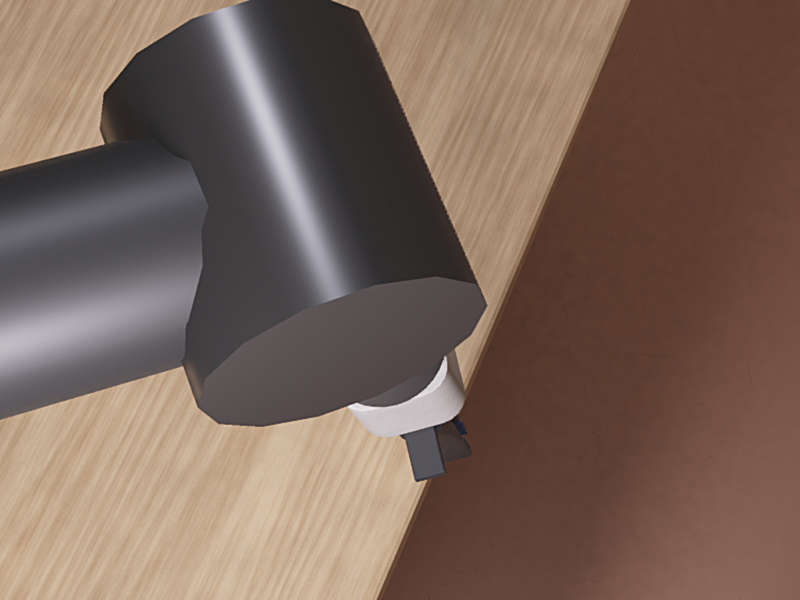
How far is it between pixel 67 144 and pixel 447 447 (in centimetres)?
34.8

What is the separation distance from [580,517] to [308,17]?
3.820 ft

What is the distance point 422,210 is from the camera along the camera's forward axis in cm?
52.1

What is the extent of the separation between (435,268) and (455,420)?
0.32 m

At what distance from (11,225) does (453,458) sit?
0.37 metres

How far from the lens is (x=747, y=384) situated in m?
1.70

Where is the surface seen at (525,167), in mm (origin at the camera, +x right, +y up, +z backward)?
(73, 77, -1028)

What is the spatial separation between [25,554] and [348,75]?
488 millimetres

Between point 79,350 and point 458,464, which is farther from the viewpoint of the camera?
point 458,464

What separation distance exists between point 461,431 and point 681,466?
867 millimetres

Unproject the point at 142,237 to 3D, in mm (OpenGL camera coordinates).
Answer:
(-74, 18, -508)

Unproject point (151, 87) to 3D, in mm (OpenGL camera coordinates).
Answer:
(-75, 64, -530)

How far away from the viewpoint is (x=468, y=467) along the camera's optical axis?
1665 mm

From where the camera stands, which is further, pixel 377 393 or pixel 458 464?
pixel 458 464

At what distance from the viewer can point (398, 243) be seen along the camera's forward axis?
0.51 m

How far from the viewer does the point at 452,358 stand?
709 mm

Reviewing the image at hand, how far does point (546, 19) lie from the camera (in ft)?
3.50

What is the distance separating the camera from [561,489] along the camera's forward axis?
165.8cm

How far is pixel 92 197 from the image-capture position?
51.0 centimetres

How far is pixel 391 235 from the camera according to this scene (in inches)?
19.95

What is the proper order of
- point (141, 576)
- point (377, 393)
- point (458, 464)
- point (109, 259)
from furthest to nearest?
point (458, 464) → point (141, 576) → point (377, 393) → point (109, 259)

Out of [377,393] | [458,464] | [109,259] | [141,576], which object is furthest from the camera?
[458,464]
